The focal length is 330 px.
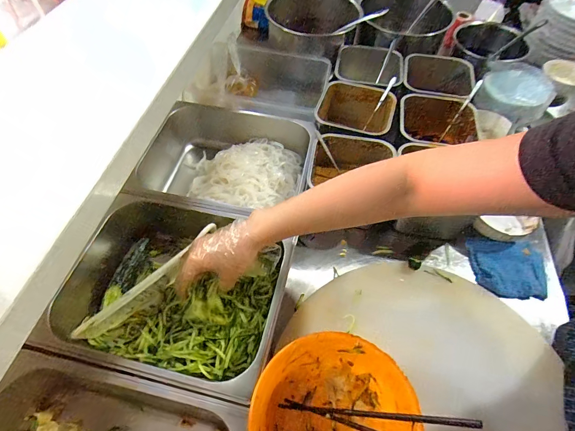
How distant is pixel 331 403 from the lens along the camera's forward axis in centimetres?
44.4

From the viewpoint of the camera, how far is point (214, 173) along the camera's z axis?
66.2cm

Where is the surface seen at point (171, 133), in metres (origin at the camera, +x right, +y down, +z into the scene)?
(-0.260, -0.185, 0.729)

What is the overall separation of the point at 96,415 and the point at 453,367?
533 millimetres

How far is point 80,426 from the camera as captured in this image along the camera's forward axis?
1.496ft

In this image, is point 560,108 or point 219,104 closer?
point 219,104

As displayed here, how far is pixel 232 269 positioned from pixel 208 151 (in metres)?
0.410

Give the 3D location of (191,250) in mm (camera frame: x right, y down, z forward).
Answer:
(-129, 47, 438)

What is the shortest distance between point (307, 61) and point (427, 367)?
2.429 ft

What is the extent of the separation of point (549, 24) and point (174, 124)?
103.0 centimetres

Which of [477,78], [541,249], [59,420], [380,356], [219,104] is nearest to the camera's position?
[380,356]

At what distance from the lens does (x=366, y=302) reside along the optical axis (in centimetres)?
56.0

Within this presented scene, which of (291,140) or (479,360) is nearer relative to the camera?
(479,360)

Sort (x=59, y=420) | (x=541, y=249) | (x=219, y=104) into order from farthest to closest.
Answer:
1. (x=219, y=104)
2. (x=541, y=249)
3. (x=59, y=420)

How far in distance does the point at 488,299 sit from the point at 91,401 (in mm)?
647

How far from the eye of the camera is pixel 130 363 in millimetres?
413

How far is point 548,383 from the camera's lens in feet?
1.581

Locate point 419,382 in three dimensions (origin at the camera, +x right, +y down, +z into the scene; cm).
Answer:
(20.3, 25.8, 50.2)

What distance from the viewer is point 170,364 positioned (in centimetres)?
46.9

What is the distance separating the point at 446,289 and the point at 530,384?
0.172 m

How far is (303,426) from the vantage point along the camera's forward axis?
17.13 inches

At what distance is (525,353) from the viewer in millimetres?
510
